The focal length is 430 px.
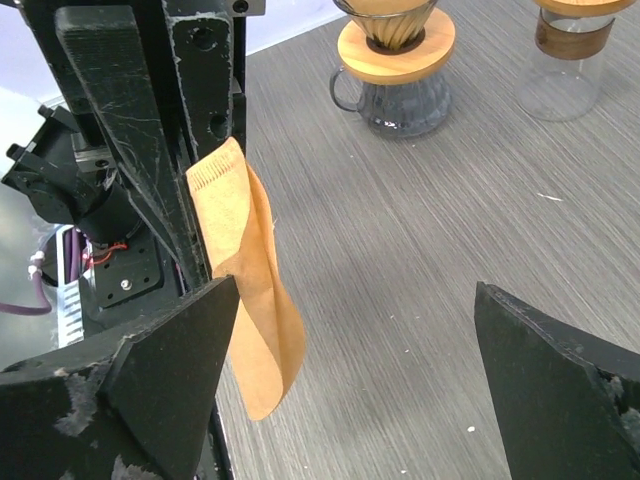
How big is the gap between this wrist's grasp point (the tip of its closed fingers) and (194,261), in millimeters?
72

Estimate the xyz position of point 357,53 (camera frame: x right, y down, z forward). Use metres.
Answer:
(0.038, -0.187, 0.432)

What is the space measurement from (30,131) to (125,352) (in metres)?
0.383

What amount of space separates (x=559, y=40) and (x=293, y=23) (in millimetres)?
405

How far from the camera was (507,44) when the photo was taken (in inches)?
21.55

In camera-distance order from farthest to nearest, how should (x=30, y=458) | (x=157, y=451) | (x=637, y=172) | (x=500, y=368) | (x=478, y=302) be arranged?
(x=637, y=172) → (x=478, y=302) → (x=500, y=368) → (x=157, y=451) → (x=30, y=458)

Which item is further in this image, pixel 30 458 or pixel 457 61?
pixel 457 61

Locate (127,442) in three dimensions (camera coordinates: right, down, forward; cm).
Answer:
(-3.7, 3.9, 8.6)

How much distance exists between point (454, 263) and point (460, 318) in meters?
0.056

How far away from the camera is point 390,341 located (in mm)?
382

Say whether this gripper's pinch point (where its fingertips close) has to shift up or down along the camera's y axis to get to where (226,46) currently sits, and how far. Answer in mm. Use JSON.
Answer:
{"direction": "up", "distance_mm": 85}

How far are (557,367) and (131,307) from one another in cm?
44.9

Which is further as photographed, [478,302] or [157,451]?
[478,302]

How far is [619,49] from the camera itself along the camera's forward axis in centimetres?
49.9

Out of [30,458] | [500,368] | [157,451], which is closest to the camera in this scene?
[30,458]

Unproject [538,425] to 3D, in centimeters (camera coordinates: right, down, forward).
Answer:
(4.9, 4.1, 9.2)

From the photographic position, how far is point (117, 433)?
82 mm

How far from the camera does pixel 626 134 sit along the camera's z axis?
1.425ft

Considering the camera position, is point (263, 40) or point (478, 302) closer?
point (478, 302)

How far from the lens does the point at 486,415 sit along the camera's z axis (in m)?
0.332

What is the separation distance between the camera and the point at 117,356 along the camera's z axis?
0.085 metres

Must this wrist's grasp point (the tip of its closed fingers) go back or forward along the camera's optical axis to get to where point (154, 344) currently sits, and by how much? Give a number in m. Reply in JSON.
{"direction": "back", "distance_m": 0.053}

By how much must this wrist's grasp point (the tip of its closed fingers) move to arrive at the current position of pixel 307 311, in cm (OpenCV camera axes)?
(-2.3, 5.1, 26.8)

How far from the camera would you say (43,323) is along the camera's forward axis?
0.481 metres

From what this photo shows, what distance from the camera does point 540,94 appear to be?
459mm

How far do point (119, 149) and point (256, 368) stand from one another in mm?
100

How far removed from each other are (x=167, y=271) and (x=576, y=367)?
45.1 cm
